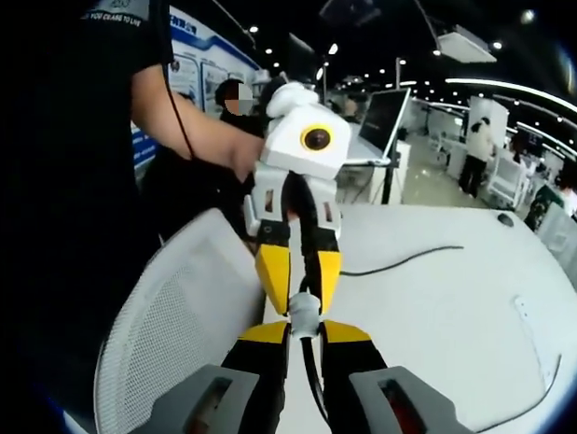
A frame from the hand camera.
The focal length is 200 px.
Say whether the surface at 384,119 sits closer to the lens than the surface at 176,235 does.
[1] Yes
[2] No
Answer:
[2] No
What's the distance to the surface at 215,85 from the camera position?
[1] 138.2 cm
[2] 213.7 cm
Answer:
[2] 213.7 cm
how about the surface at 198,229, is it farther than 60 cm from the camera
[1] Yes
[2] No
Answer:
[2] No
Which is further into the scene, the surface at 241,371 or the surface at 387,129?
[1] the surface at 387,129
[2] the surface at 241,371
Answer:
[1] the surface at 387,129
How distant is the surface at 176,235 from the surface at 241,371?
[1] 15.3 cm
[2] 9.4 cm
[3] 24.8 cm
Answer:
[3] 24.8 cm
